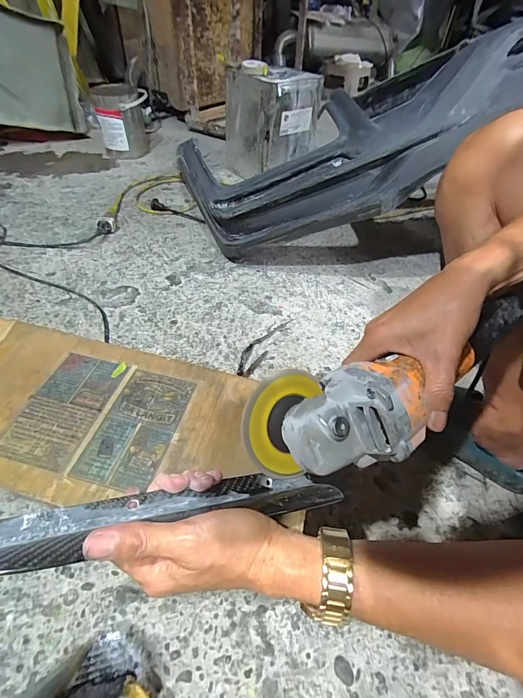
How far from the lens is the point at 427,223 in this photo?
1070 mm

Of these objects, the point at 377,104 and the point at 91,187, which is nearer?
the point at 377,104

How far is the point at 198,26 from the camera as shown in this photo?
1373 mm

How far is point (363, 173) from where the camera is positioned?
634mm

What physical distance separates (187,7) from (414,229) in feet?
3.935

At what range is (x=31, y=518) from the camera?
0.763 feet

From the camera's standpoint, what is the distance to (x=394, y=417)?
234 millimetres

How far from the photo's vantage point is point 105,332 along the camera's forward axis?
67.9 centimetres

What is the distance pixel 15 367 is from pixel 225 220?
54.4cm

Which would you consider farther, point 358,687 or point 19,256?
point 19,256

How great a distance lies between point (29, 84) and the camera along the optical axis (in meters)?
1.256

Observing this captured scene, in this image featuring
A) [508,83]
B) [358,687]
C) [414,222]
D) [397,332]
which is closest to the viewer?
[397,332]

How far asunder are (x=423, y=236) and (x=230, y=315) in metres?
0.686

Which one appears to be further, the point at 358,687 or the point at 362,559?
the point at 358,687

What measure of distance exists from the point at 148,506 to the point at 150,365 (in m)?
0.174

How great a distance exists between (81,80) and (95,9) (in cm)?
45.4

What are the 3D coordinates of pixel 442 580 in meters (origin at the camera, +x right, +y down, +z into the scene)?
(0.107, 0.137, 0.200)

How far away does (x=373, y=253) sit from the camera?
3.117ft

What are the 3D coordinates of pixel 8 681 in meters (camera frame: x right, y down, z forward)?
(-0.259, 0.340, 0.346)

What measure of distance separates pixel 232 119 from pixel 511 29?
816 mm

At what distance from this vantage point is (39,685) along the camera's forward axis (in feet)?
0.922

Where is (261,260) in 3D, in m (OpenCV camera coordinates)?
(0.001, -0.231, 0.881)

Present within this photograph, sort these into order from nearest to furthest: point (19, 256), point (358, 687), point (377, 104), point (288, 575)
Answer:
point (288, 575)
point (358, 687)
point (377, 104)
point (19, 256)
